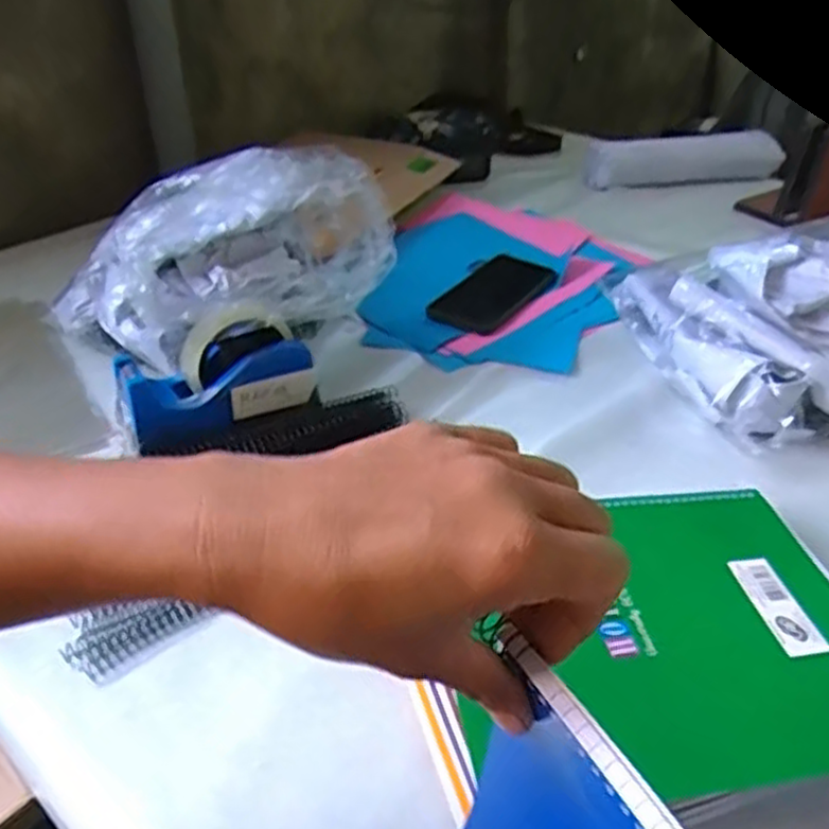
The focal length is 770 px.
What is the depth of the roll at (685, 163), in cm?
116.3
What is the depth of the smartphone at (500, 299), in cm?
85.7
